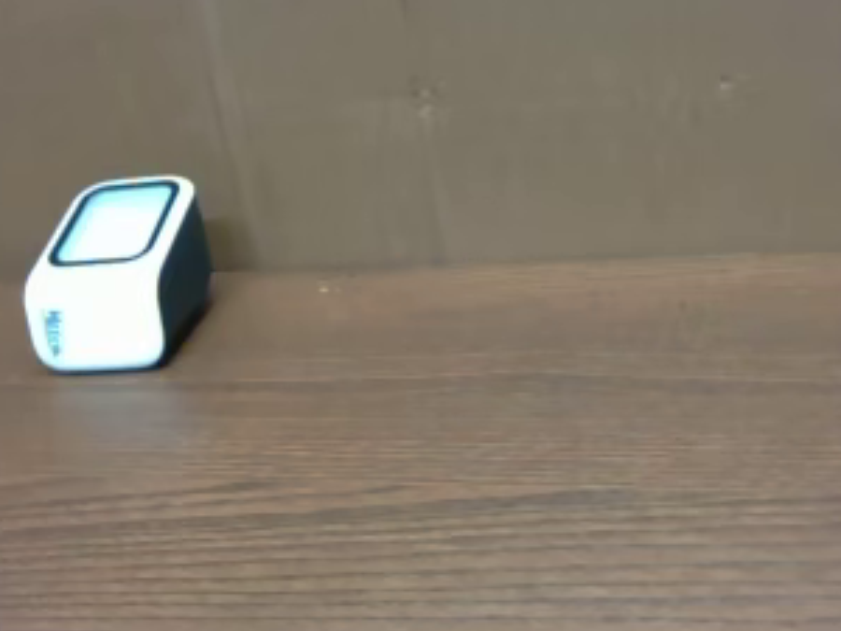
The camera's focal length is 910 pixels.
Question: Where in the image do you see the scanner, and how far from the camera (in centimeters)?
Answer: column 116, row 273, 55.4 cm

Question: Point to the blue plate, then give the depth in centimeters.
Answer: Blue plate not visible

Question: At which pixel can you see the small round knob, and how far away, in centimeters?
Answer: Not visible

